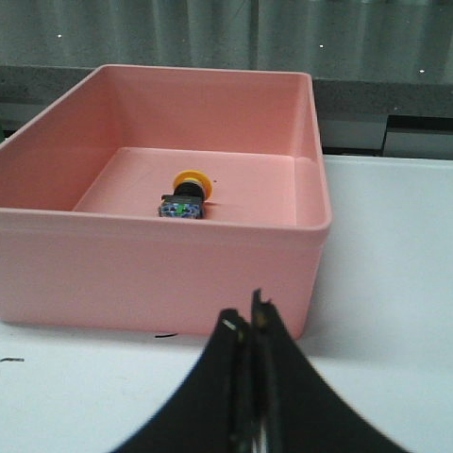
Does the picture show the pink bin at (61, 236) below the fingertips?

no

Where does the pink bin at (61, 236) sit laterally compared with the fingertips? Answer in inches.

4.4 in left

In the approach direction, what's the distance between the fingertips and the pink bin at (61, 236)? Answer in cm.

15.9 cm

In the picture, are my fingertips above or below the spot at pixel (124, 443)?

above

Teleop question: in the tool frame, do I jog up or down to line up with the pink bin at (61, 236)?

down

